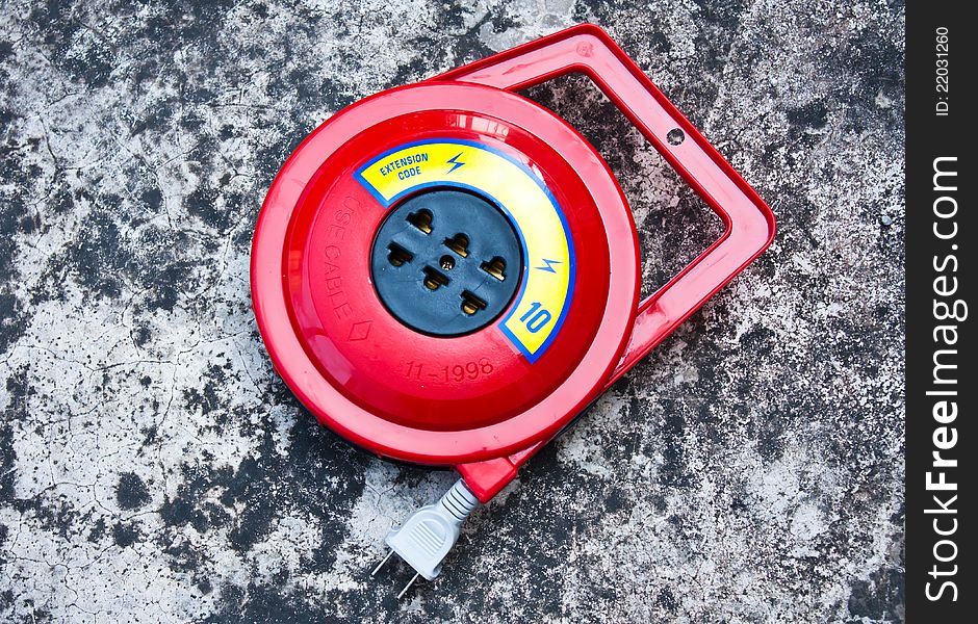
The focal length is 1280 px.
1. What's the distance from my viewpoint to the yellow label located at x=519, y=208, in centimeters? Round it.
I'd estimate 43 centimeters.
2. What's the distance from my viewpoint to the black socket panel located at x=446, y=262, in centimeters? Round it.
I'd estimate 43 centimeters.
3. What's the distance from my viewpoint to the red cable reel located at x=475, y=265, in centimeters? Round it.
I'd estimate 43 centimeters.
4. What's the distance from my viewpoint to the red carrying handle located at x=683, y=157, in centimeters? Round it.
I'd estimate 46 centimeters.
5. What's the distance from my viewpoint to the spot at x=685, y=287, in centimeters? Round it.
I'd estimate 46 centimeters.
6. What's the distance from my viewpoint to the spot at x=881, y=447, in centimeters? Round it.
I'd estimate 49 centimeters.
